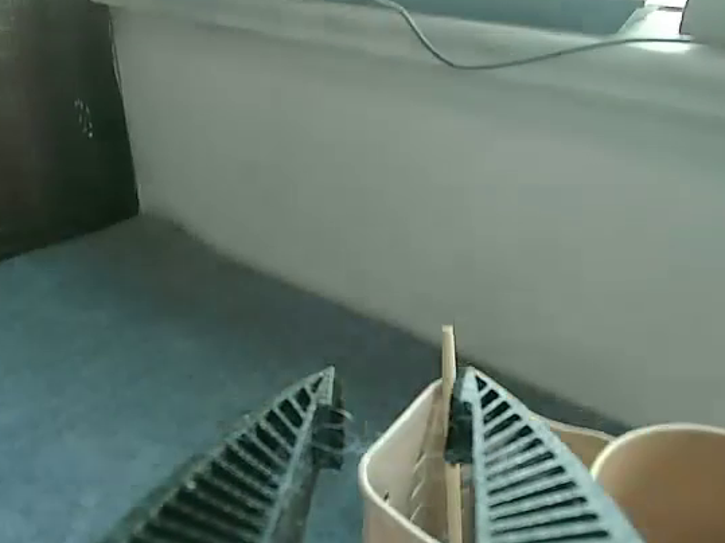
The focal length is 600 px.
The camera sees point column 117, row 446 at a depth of 422mm.
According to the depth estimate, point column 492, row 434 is 103mm from the camera.
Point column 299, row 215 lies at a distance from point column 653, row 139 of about 317mm.
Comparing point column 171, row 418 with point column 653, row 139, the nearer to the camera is point column 653, row 139.
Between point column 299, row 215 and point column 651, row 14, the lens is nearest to point column 651, row 14.
